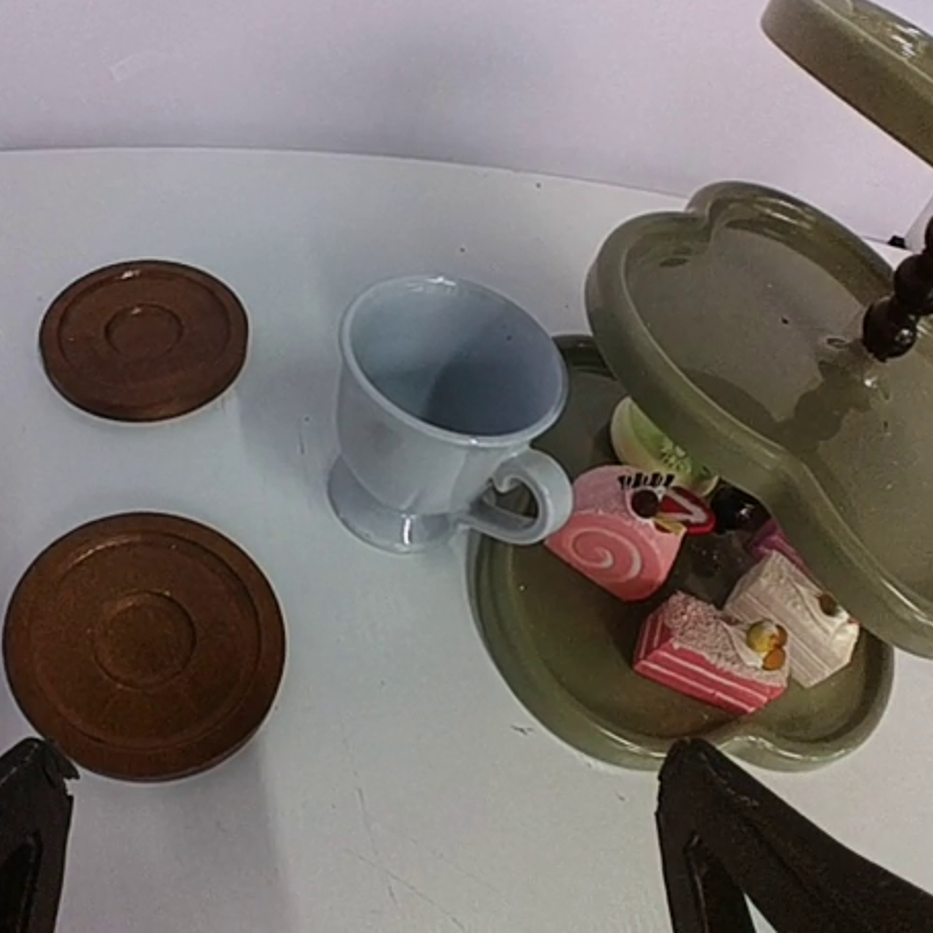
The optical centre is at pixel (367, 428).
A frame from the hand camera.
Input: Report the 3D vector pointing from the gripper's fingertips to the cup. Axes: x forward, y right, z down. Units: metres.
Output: (0.210, 0.038, -0.074)
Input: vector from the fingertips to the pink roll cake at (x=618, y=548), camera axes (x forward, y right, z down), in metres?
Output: (0.195, 0.110, 0.000)
